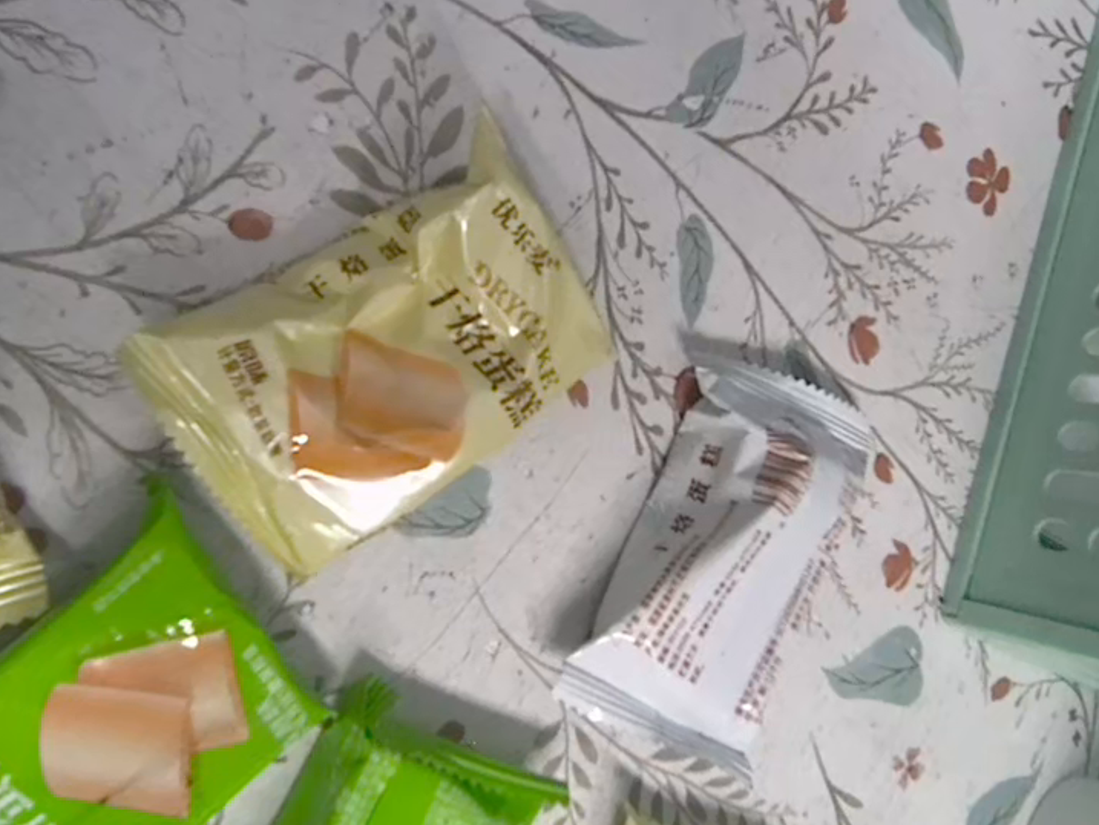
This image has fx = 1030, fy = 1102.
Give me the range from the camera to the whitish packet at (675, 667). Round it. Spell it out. twenty-one centimetres
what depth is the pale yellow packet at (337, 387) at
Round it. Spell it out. eighteen centimetres
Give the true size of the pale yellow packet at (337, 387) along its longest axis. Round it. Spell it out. seven centimetres
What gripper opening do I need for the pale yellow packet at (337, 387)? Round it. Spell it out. five centimetres
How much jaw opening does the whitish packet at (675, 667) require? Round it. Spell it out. four centimetres
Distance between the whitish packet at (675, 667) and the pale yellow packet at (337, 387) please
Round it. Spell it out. nine centimetres
